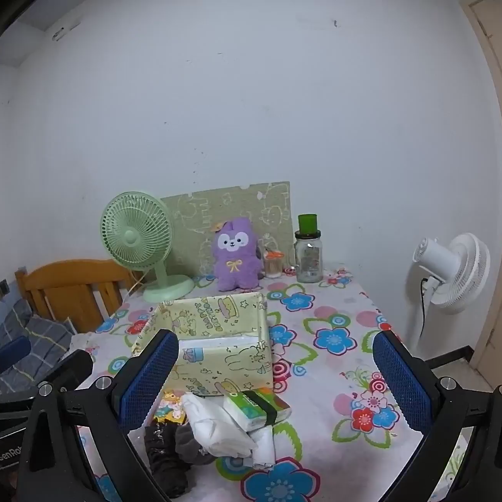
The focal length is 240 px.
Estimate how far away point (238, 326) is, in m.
0.430
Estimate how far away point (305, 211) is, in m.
0.741
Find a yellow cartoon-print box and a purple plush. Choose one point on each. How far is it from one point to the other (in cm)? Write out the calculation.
Yellow cartoon-print box: at (222, 333), depth ≈ 43.1 cm
Purple plush: at (237, 263), depth ≈ 65.1 cm
Gap in the image plane ≈ 13.3 cm
Depth gap = 65.1 - 43.1 = 22.0 cm
Straight-line distance = √(gap in the image plane² + depth gap²) = √(13.3² + 22.0²) = 25.7 cm
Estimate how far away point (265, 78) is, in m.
0.586
